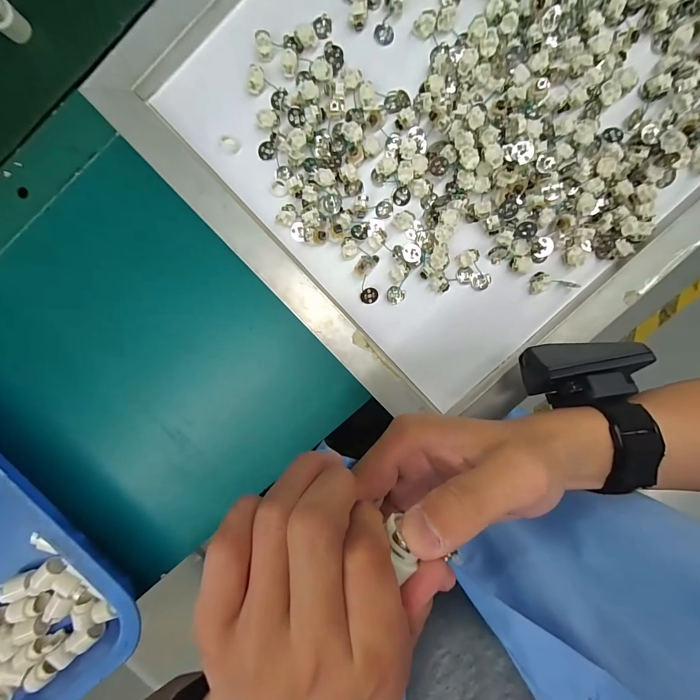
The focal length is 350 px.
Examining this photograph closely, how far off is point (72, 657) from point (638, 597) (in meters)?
0.46

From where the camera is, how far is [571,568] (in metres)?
0.20

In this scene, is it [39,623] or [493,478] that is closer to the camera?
[493,478]

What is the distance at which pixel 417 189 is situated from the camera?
28.0 cm

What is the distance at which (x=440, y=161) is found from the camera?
0.27 meters

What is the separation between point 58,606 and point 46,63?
475 mm

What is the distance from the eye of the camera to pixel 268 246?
0.906 ft

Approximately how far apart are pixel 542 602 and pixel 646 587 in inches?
2.09

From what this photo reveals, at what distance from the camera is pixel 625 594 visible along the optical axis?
0.18 meters

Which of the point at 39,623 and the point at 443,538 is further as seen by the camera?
the point at 39,623

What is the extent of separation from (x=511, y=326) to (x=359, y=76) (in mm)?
236

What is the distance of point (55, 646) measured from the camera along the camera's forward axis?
321 mm

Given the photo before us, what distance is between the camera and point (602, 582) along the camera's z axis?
190mm

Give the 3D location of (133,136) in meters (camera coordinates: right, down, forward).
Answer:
(-0.166, -0.163, 0.265)

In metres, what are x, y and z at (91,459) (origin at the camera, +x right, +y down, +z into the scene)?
(-0.265, 0.112, 0.354)

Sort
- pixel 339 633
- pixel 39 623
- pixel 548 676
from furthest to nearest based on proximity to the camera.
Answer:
pixel 39 623
pixel 548 676
pixel 339 633

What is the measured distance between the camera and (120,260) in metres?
0.36

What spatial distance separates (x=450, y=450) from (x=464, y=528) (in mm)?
43

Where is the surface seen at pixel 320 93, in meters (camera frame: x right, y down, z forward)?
(-0.023, -0.203, 0.274)

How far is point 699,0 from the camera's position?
26.4 cm

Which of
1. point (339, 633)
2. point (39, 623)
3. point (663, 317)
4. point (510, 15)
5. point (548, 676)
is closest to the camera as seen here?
point (339, 633)

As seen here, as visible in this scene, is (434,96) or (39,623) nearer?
(434,96)

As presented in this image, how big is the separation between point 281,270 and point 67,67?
263mm
